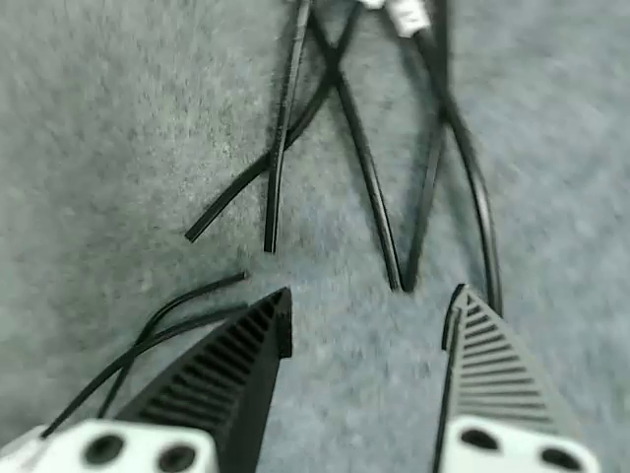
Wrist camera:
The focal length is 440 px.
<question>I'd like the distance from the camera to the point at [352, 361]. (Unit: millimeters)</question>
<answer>It's 199 mm away.</answer>
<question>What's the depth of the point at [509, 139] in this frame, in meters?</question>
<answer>I'd estimate 0.170 m.</answer>
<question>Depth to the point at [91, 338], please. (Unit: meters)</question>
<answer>Close to 0.239 m.</answer>
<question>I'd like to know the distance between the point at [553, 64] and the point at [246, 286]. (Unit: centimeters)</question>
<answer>About 15.4 cm, straight-line.</answer>
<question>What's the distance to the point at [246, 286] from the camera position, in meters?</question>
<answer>0.209 m from the camera.</answer>
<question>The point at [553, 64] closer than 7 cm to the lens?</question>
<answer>No</answer>
